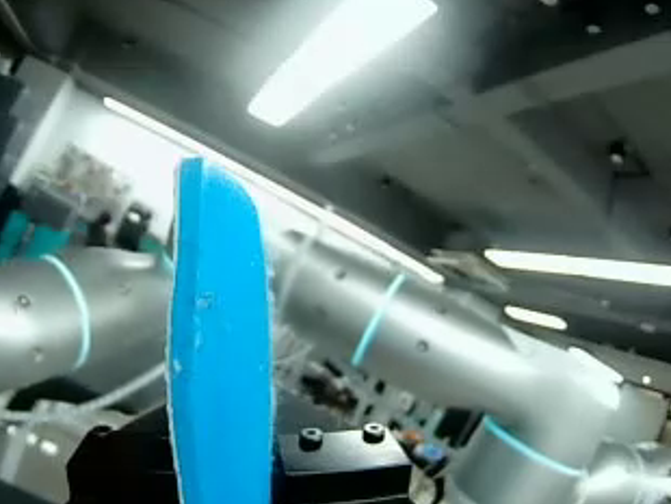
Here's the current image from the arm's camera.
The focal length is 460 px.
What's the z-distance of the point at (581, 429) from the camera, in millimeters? 356 millimeters
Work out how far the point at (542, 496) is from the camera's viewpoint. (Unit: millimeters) 350 millimeters
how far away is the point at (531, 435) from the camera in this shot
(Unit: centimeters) 37.0 centimeters
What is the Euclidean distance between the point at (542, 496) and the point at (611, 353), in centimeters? 654.1 centimeters
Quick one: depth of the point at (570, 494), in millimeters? 353 millimeters
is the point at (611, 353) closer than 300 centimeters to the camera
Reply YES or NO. NO
